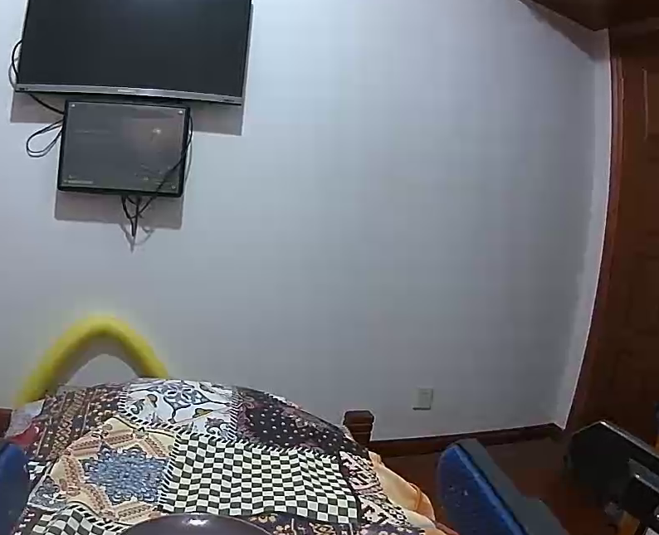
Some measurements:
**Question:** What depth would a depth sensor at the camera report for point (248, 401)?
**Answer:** Around 2.9 ft.

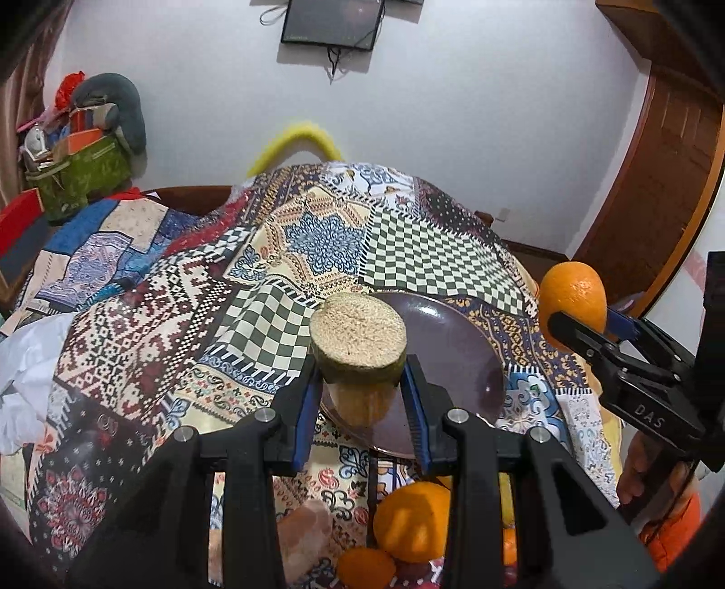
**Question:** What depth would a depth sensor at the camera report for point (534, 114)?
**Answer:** Around 3.6 ft.

